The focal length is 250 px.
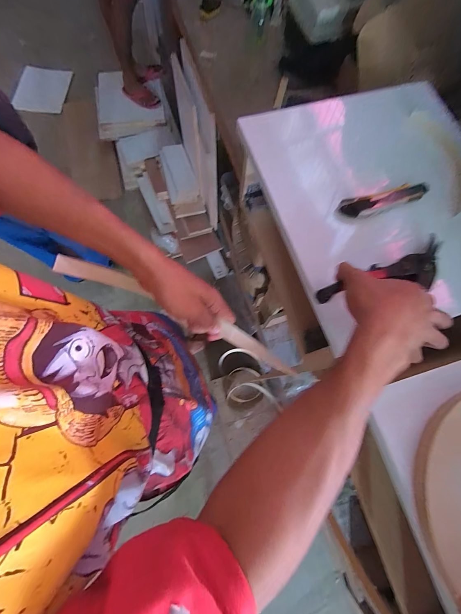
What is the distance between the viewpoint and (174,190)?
150.1 centimetres

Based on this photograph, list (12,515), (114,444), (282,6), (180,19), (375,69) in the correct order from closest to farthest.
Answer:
(12,515)
(114,444)
(375,69)
(282,6)
(180,19)

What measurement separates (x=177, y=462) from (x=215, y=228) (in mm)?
1377

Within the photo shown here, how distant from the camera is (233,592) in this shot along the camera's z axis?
167mm

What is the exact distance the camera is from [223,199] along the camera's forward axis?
120.8cm

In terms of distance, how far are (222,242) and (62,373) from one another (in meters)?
1.45

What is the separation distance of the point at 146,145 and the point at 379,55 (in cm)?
132.6

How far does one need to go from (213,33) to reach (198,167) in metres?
0.53

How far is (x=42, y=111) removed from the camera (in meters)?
1.86

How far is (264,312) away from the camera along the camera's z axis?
4.022 feet

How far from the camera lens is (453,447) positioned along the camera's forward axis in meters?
0.34

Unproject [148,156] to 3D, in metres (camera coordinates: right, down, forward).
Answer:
(-0.492, -0.912, 1.535)

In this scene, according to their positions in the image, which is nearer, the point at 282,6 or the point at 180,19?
the point at 282,6

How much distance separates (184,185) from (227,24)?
68.7 cm

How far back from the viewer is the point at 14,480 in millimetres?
154

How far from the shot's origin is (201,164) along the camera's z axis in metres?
1.33

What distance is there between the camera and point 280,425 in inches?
9.49

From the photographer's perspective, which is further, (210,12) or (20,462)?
(210,12)

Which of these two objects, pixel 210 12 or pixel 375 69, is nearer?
pixel 375 69

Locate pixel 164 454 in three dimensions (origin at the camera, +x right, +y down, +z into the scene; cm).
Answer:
(-9.6, 21.6, 37.2)

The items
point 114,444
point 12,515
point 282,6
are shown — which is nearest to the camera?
point 12,515

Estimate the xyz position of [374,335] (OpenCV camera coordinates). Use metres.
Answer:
(0.135, 0.026, 0.238)

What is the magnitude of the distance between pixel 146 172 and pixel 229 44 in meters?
0.87
